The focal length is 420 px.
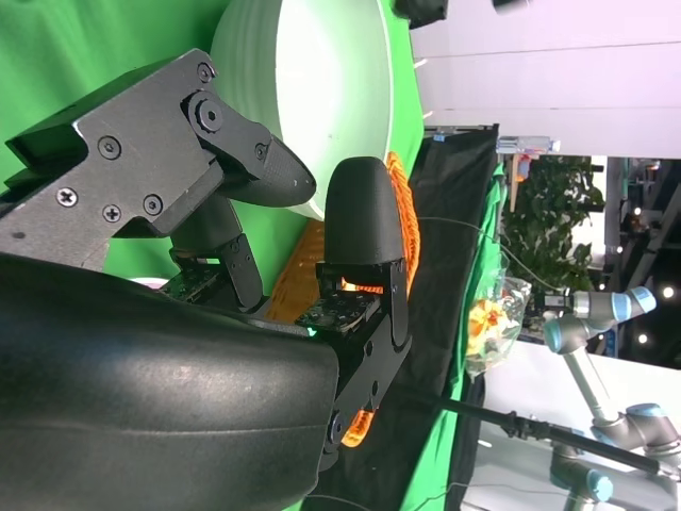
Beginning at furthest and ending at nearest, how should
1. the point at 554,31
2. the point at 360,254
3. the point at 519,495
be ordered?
the point at 554,31, the point at 519,495, the point at 360,254

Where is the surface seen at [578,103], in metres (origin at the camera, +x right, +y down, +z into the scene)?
(1.358, -0.884, 2.397)

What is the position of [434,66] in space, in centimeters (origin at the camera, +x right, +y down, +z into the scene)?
(54.6, -116.7, 255.0)

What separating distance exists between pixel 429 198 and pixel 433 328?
38.9cm

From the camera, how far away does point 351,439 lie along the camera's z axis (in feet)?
1.450

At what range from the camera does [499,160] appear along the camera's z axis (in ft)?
4.221

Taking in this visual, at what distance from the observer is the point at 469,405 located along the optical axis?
851mm

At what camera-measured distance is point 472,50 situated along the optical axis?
2375mm

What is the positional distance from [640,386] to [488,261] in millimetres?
1165

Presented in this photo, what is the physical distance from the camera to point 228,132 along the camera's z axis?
0.381 feet

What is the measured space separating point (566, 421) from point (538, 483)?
358 millimetres

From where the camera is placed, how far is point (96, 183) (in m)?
0.084

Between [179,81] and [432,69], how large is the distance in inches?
108.92

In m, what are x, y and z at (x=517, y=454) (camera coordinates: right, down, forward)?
(0.626, 0.729, 1.498)

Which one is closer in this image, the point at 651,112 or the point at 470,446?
the point at 470,446

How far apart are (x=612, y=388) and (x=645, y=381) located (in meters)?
0.135

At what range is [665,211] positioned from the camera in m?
4.889

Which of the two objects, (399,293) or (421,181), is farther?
(421,181)

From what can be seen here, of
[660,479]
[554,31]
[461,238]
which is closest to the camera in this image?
[461,238]

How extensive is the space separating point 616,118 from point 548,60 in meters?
0.556

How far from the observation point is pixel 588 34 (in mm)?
2080

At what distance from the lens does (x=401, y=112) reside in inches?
27.22

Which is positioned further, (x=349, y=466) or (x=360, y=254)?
(x=349, y=466)
